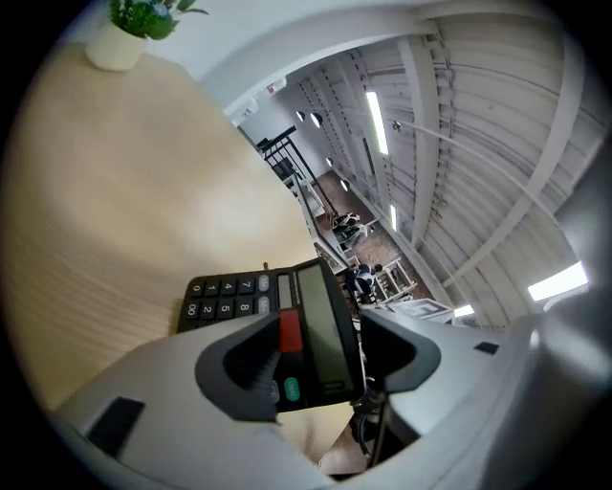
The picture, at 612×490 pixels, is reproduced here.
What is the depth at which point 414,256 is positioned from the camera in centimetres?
413.3

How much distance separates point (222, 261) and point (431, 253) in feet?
15.84

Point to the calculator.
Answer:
(311, 325)

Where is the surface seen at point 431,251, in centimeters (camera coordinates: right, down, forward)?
(333.3, 31.3, 349.4)

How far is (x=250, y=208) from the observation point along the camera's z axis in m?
0.32

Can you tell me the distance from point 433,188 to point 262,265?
135.41 inches

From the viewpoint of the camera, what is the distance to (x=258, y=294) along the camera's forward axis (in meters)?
0.11

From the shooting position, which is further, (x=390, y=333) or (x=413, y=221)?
(x=413, y=221)

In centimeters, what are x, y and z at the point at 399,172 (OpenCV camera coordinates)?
(205.4, -168.7, 308.6)

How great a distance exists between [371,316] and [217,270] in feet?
0.61

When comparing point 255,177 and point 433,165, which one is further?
point 433,165

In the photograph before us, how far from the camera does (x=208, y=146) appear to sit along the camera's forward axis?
0.27 metres

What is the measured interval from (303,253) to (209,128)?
1.651 feet

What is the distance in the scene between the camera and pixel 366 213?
4.75m

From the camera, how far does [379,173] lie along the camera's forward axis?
12.151 ft

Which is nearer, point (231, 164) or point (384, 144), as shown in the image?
point (231, 164)

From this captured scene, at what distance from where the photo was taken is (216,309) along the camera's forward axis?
0.10 metres

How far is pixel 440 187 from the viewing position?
2.19 metres
